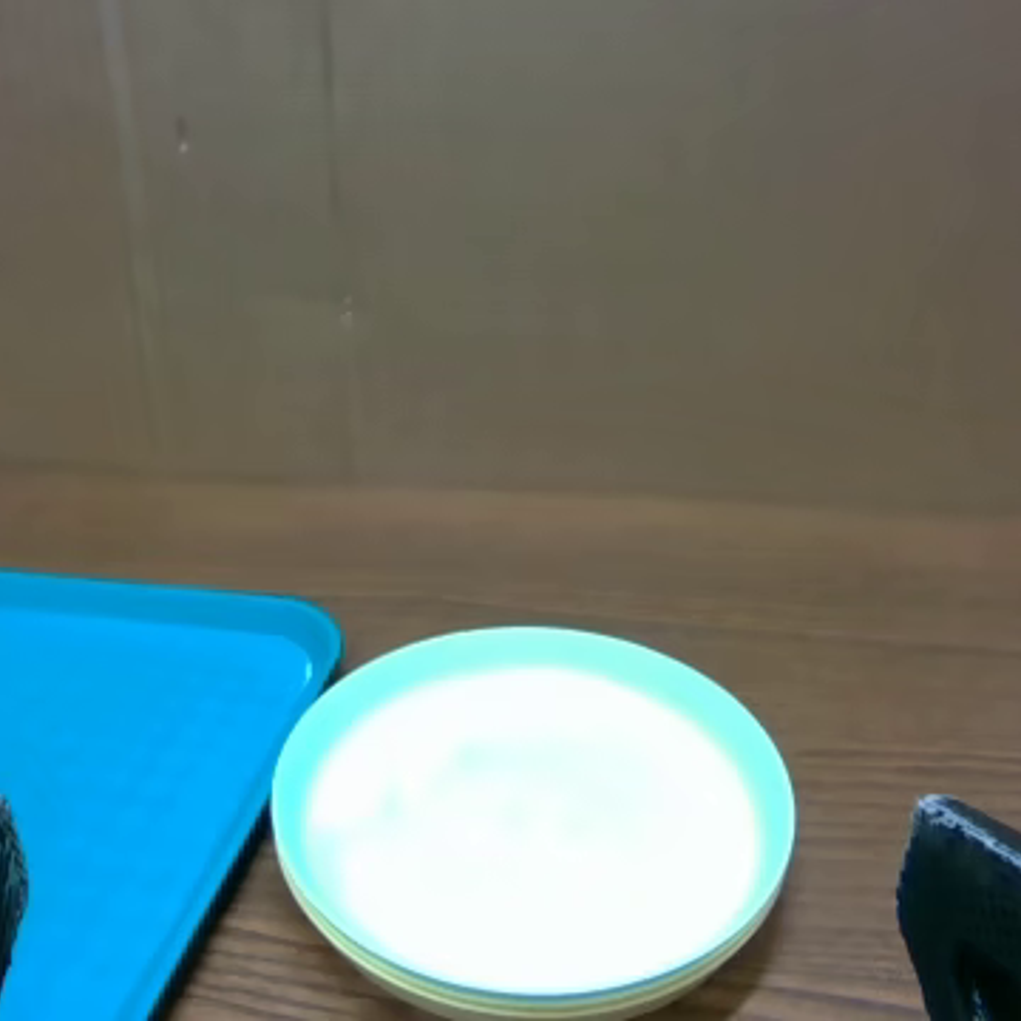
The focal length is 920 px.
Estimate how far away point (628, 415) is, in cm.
60.7
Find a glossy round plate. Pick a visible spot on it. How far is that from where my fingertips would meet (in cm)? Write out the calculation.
Where the fingertips would meet: pixel (455, 844), depth: about 9.5 cm
Glossy round plate: pixel (531, 806), depth: about 34.3 cm
Ahead = object depth - fingertip depth = 34.3 - 9.5 = 24.8 cm
Right of the fingertips: about 2.8 cm
Down from the fingertips: about 7.7 cm
Straight-line distance = sqrt(ahead^2 + right^2 + down^2) = sqrt(24.8^2 + 2.8^2 + 7.7^2) = 26.1 cm
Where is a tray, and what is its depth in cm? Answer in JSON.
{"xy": [103, 699], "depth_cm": 42.4}
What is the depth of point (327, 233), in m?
0.591
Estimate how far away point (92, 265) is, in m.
0.626
